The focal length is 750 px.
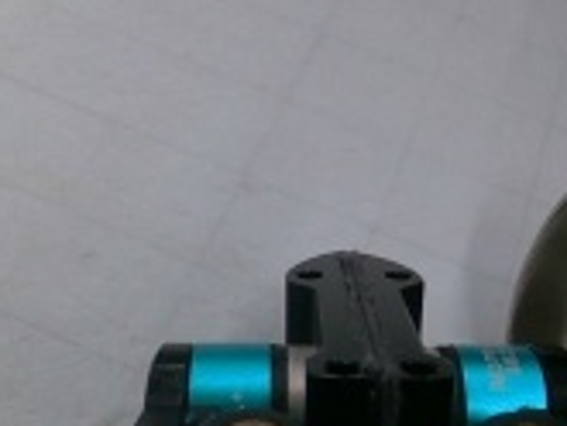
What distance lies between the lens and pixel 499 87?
15.1 centimetres

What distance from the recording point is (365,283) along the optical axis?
93mm

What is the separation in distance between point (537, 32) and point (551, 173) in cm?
3.8

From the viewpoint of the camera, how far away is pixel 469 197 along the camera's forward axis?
13.4 cm

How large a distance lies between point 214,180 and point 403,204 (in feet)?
0.108

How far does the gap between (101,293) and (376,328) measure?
0.047 m

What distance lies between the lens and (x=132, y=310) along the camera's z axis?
11.1 cm

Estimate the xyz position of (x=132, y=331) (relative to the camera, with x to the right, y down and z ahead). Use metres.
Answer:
(-0.022, 0.018, 0.109)

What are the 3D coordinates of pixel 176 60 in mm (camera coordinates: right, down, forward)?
(-20, -28, 141)

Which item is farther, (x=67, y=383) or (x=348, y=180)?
(x=348, y=180)

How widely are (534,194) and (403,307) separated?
0.061 m

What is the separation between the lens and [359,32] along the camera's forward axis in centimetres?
15.3

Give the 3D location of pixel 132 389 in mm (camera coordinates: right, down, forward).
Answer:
(-21, 25, 104)

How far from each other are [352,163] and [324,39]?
0.100 ft

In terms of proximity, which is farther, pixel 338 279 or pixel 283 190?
pixel 283 190

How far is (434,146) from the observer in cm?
13.9

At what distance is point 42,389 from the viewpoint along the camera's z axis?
10.1cm

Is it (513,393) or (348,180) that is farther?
(348,180)

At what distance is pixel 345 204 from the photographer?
12.8 cm

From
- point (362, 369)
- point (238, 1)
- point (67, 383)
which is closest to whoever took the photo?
point (362, 369)

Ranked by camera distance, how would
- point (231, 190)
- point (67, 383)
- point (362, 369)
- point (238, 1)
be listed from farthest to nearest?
point (238, 1) > point (231, 190) > point (67, 383) > point (362, 369)

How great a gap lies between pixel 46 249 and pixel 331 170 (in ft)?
0.164

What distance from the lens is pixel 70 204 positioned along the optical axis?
11.9cm
